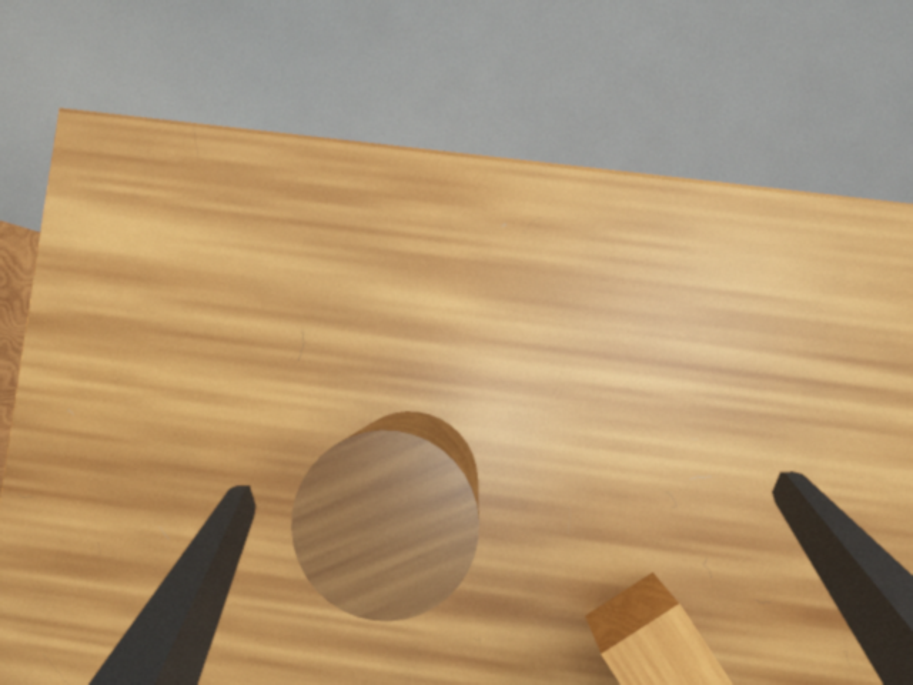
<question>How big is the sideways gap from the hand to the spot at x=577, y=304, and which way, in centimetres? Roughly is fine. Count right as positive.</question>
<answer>3</answer>
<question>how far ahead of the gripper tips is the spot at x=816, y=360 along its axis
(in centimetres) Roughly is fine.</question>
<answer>7</answer>
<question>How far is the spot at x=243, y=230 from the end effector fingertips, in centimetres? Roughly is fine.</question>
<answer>12</answer>
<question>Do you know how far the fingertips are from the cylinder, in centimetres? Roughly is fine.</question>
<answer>4</answer>
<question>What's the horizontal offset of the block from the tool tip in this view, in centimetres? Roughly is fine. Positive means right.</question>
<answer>4</answer>
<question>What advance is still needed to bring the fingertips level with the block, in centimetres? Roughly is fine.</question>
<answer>1</answer>
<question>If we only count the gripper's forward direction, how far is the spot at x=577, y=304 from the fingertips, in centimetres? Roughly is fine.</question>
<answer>8</answer>
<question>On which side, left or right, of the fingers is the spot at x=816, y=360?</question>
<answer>right</answer>
